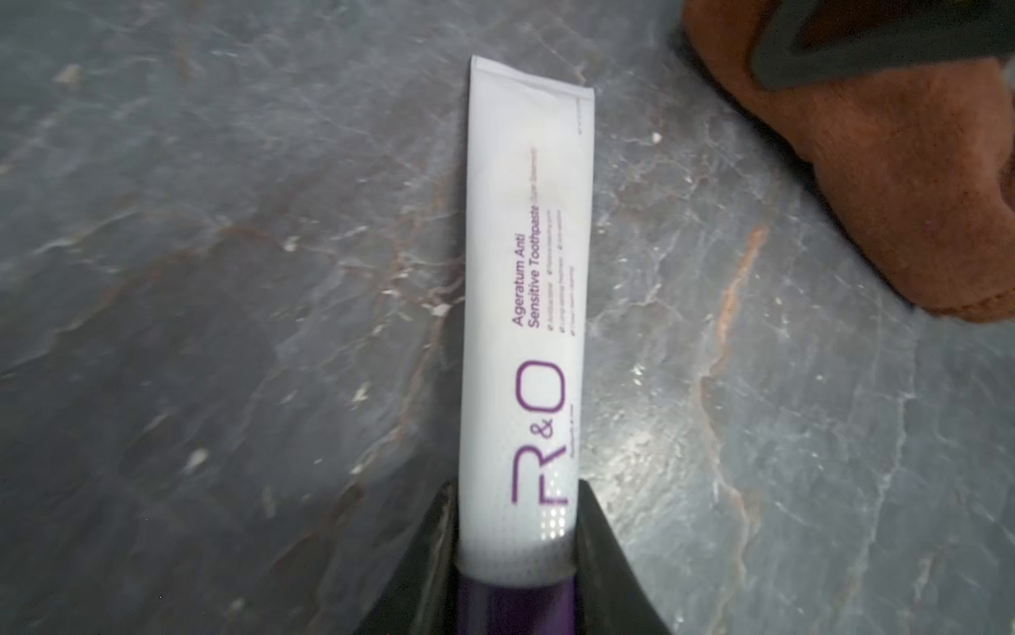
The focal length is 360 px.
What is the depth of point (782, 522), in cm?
12.1
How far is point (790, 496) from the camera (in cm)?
12.4
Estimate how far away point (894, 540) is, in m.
0.128
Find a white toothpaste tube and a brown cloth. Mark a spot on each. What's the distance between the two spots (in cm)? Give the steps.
White toothpaste tube: pixel (530, 115), depth ≈ 12.9 cm
Brown cloth: pixel (904, 137), depth ≈ 12.3 cm
Difference in the image plane ≈ 13.0 cm
Depth difference = 12.9 - 12.3 = 0.6 cm
Straight-line distance = √(difference in the image plane² + depth difference²) = √(13.0² + 0.6²) = 13.0 cm
